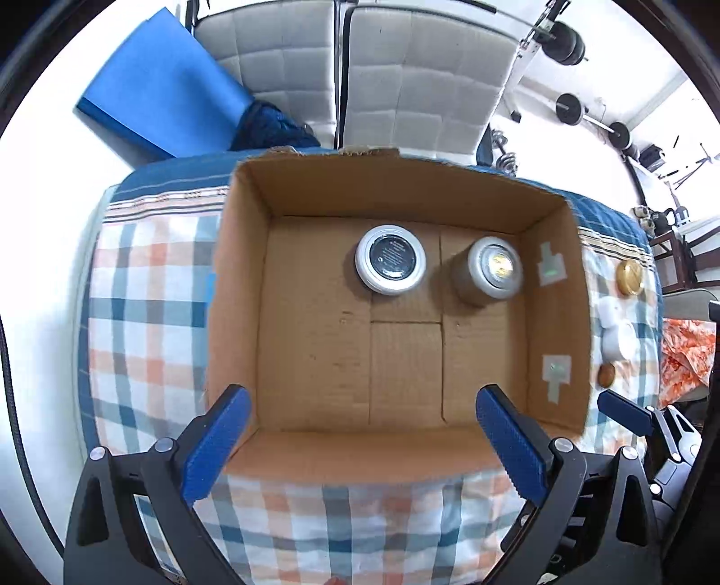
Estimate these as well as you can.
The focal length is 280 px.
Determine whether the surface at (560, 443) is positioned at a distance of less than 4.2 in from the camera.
yes

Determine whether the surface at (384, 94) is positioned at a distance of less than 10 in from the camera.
no

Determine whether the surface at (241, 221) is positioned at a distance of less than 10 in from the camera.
yes

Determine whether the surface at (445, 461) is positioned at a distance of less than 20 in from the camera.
yes

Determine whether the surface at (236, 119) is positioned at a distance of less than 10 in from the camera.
no

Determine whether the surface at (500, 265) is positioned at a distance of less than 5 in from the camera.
no

